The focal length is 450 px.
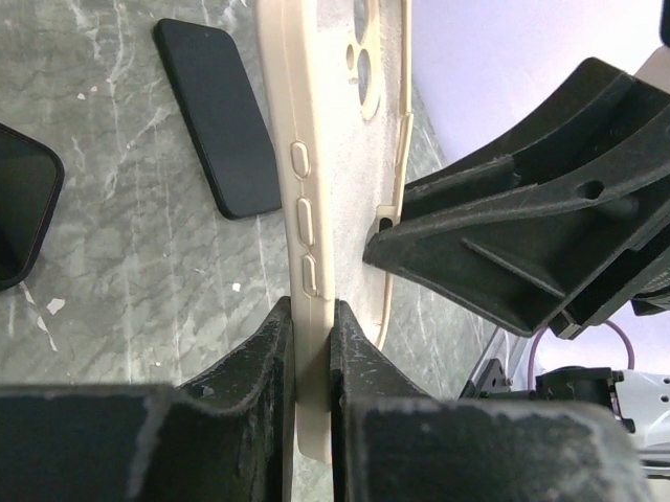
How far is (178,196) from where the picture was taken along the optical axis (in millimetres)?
290

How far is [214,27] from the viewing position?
1.140 ft

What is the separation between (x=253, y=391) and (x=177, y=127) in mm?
270

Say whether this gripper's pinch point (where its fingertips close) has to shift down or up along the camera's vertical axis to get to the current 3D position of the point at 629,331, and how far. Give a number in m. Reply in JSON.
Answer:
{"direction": "down", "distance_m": 0.104}

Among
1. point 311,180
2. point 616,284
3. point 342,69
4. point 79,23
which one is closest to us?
point 311,180

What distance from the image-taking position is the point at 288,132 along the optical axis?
0.290 feet

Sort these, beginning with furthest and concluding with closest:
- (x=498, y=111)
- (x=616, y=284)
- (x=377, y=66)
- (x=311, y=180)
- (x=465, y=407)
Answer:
(x=498, y=111) > (x=616, y=284) > (x=377, y=66) > (x=311, y=180) > (x=465, y=407)

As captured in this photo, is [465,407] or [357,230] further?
[357,230]

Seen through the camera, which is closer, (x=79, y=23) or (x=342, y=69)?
(x=342, y=69)

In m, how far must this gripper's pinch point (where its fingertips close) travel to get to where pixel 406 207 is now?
0.058

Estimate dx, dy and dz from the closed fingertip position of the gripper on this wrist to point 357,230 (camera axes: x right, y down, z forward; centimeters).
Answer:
(1.3, -2.5, 0.1)

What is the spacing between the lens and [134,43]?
11.66 inches

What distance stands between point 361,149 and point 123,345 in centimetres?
17.4

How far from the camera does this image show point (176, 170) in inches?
11.55

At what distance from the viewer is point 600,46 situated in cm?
59.6

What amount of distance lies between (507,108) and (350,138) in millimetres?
633

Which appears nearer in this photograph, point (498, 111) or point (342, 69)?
point (342, 69)

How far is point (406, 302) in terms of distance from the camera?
18.69 inches

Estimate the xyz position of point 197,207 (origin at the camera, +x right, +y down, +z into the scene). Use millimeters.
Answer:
(-91, -29, 299)

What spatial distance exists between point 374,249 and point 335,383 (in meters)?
0.087

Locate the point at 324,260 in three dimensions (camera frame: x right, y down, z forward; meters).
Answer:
(-0.002, 0.002, 0.101)

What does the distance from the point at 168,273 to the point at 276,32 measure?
0.215 m

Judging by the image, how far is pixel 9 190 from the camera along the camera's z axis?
0.204 meters

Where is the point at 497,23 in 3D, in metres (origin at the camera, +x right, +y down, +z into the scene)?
(0.236, -0.330, 0.652)

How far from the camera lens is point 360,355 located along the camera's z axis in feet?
0.314

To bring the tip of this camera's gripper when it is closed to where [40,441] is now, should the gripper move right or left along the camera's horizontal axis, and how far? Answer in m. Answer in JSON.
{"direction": "left", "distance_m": 0.016}

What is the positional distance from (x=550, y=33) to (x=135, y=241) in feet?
2.049
